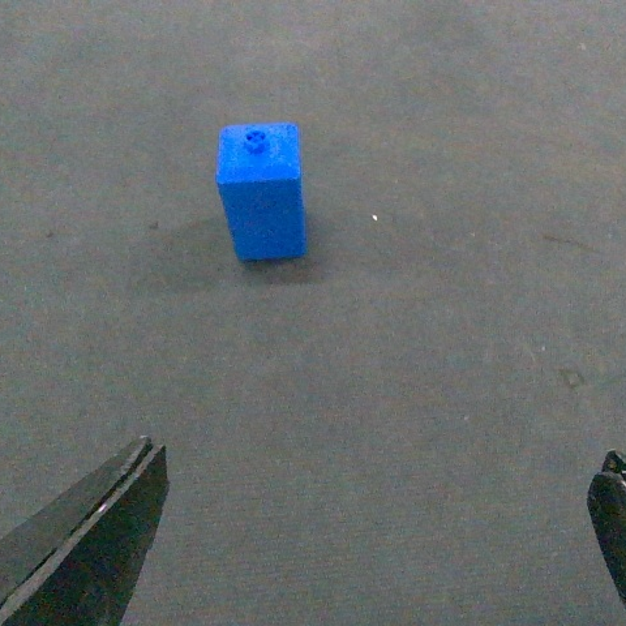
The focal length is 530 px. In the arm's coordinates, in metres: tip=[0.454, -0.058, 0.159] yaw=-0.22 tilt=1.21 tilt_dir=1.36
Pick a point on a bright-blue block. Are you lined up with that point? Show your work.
Bright-blue block: at (257, 176)
Where the gripper would land, going straight down: (373, 613)
Error right in the image ≈ -0.054 m
Error up in the image ≈ 0.203 m
Image right, in the arm's axes = (cos(yaw), sin(yaw)) = (cos(-0.22), sin(-0.22)) = (0.976, -0.218)
Image up, in the arm's axes = (-sin(yaw), cos(yaw)) = (0.218, 0.976)
Move = error right · image right + error up · image up = -0.054 · (0.976, -0.218) + 0.203 · (0.218, 0.976) = (-0.008, 0.210) m
New position = tip + move = (0.454, -0.058) + (-0.008, 0.210) = (0.446, 0.152) m
Distance to move = √((-0.008)² + 0.210²) = 0.210 m
Lined up (within 0.02 m)? 0.210 ≥ 0.02, so no
